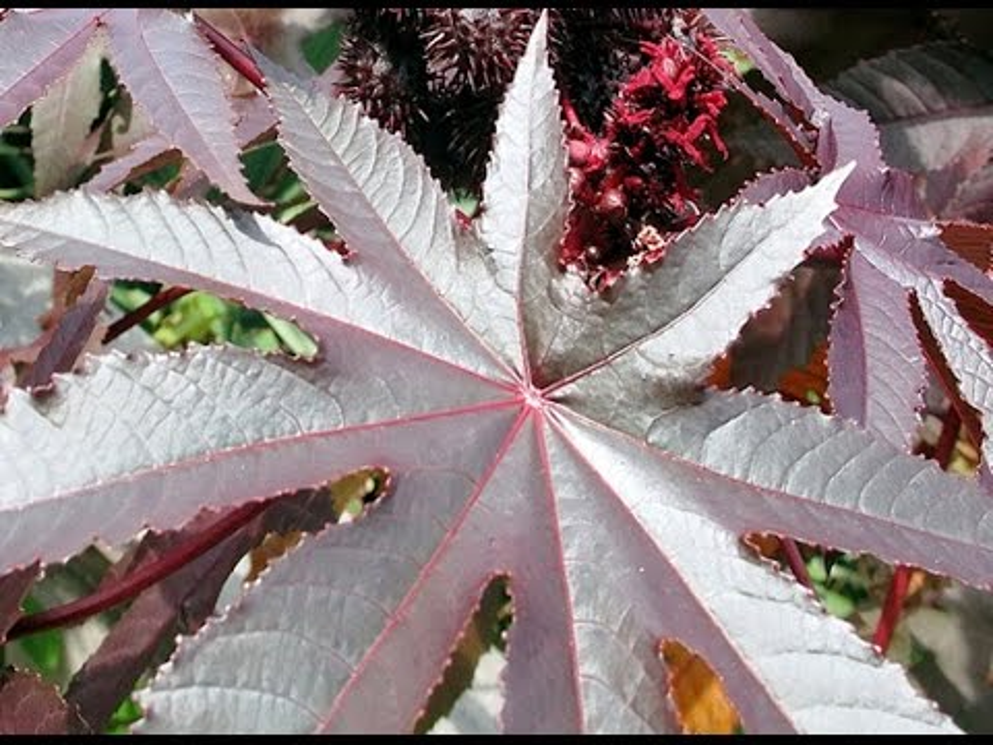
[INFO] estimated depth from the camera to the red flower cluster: 0.580 metres
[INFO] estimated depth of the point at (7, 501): 0.461 metres
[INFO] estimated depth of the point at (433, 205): 0.525 metres
